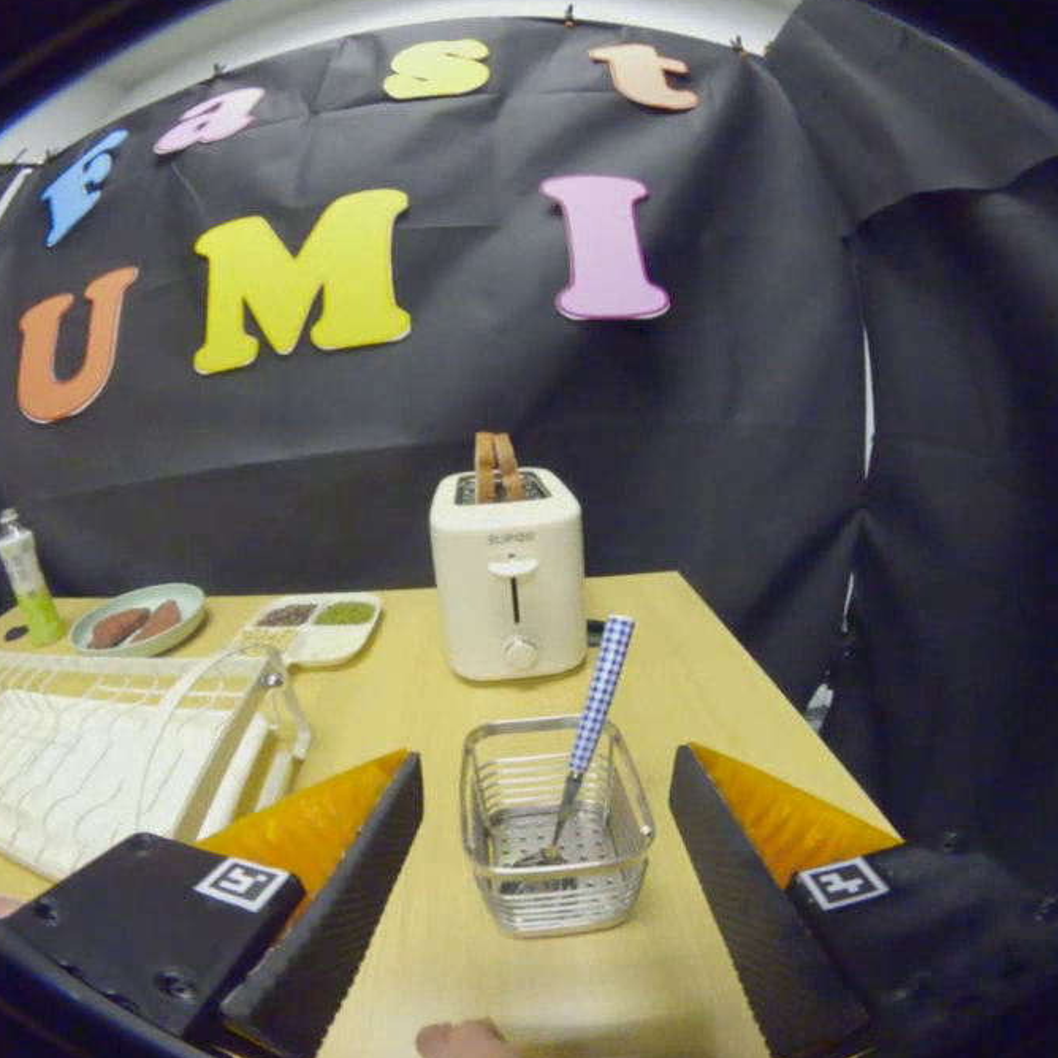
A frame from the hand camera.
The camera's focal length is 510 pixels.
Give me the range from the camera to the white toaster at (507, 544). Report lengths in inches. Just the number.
15
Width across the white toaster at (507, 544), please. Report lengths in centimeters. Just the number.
11
